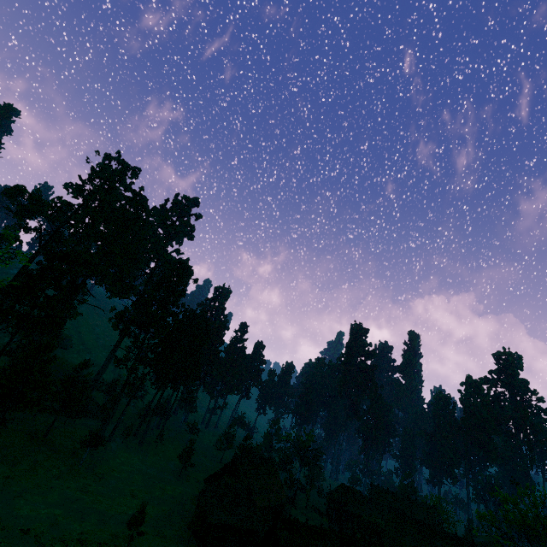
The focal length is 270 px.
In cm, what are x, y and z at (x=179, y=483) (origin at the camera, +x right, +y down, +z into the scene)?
(-1578, 3505, 4569)

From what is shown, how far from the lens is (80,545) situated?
81.7 feet

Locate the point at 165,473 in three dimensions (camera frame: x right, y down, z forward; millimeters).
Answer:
(-19457, 35914, 49219)

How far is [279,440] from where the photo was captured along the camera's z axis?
247ft

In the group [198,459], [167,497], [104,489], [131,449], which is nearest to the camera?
[104,489]

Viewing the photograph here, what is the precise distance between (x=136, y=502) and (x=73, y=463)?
37.9 feet

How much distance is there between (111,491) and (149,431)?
32359 millimetres

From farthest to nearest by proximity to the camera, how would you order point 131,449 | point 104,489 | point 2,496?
point 131,449 > point 104,489 > point 2,496

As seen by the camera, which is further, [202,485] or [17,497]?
[202,485]

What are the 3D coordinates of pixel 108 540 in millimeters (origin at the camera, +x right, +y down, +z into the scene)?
(-16260, 26260, 26891)

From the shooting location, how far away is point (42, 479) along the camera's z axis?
3309 cm

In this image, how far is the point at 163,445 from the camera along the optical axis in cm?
6091

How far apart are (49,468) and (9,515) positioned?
1096 cm

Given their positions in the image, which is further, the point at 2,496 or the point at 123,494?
the point at 123,494

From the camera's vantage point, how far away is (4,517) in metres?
25.1

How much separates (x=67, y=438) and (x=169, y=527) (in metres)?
22.8

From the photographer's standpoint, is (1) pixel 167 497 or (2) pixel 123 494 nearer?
(2) pixel 123 494

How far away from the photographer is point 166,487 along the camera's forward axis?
41844 millimetres

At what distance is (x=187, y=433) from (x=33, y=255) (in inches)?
2146

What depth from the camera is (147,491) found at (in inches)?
1539

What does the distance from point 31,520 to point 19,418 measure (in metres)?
23.3

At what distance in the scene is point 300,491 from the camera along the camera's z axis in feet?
229

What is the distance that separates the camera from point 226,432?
6731 centimetres
